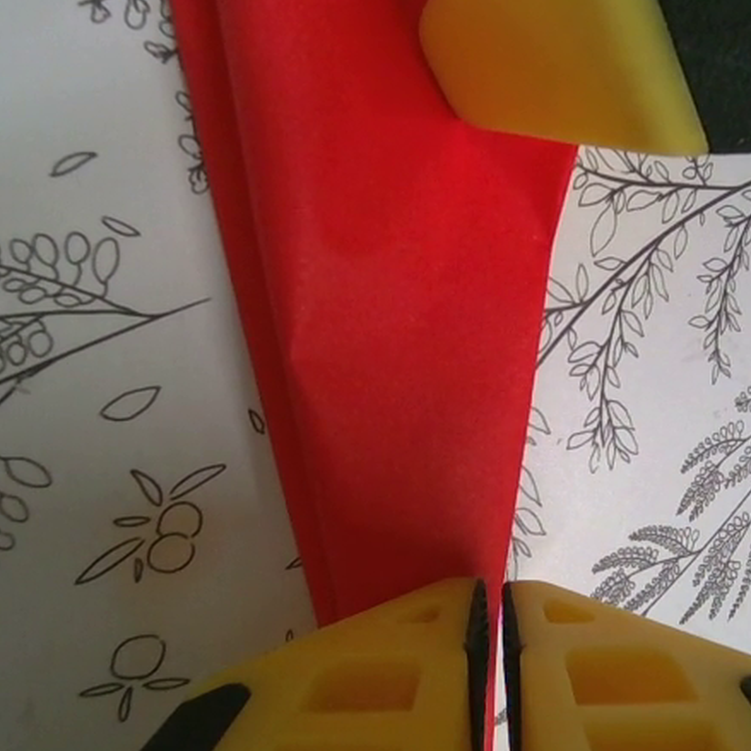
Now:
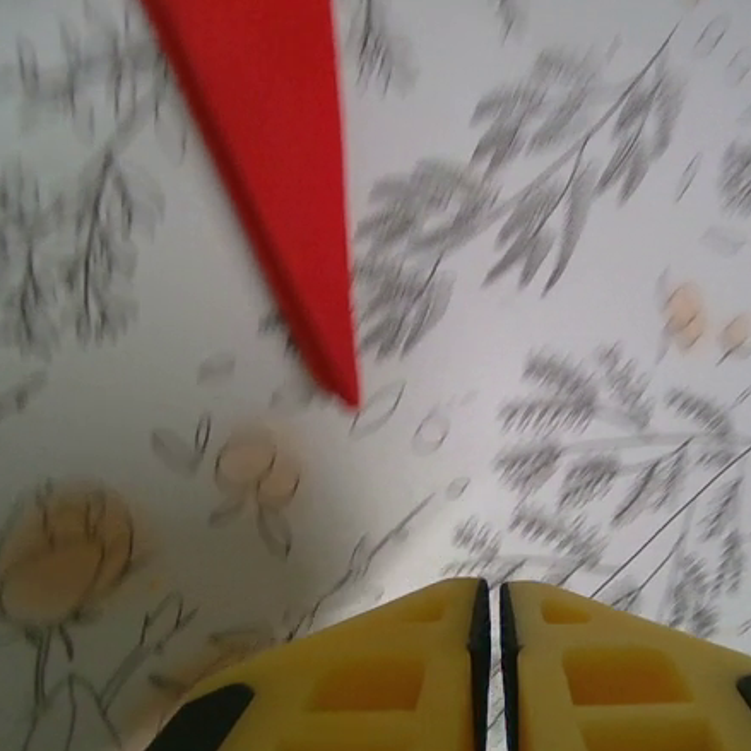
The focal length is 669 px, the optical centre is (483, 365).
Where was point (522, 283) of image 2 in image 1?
[716, 610]
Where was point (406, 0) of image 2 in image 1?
[640, 374]
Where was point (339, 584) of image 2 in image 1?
out of view
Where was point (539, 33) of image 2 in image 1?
[745, 371]
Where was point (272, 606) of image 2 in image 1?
out of view
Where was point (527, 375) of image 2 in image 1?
hidden
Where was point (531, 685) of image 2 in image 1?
on the gripper
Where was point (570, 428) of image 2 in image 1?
hidden
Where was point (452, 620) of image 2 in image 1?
on the gripper
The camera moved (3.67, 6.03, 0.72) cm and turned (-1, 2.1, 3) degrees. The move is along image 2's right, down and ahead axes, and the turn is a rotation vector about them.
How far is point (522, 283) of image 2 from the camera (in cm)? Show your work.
In image 1: (716, 610)
Lens distortion: small
Corrected for the turn = (716, 610) rotated by (1, -2.1, -3) degrees = (699, 582)
Shift in y = 582 - 283 = 299 px
Pixels from centre = 582 - 365 = 217 px
Depth = (focal length * move down - pixels from centre * move ahead) / shift = (669 * 6.03 - 217 * 0.72) / 299 = (4034.07 - 156.24) / 299 = 3877.83 / 299 = 13.0 cm
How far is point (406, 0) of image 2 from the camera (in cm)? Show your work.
In image 1: (640, 374)
Lens distortion: small
Corrected for the turn = (640, 374) rotated by (1, -2.1, -3) degrees = (614, 355)
Shift in y = 355 - 0 = 355 px
Pixels from centre = 355 - 365 = -10 px
Depth = (focal length * move down - pixels from centre * move ahead) / shift = (669 * 6.03 - (-10) * 0.72) / 355 = (4034.07 - (-7.2)) / 355 = 4041.27 / 355 = 11.4 cm
